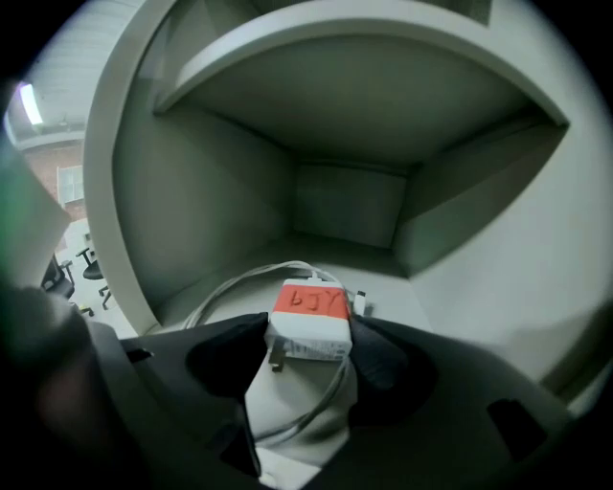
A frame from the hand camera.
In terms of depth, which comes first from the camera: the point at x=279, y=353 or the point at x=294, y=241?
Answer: point at x=279, y=353
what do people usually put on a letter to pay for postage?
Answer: A stamp
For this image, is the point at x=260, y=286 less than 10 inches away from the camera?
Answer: yes
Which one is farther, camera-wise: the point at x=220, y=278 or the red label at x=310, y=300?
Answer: point at x=220, y=278
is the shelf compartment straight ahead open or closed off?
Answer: Open
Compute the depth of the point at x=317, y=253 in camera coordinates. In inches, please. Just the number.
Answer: 11.8
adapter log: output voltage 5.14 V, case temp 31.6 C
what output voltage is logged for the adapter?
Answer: 5.14 V
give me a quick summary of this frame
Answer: A wrist-camera view of dark gripper fingers holding a white power adapter with a reddish label and a cable, in front of an empty pale shelf compartment, with office chairs off to the left.
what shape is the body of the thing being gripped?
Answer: It's a boxy block with rounded edges.
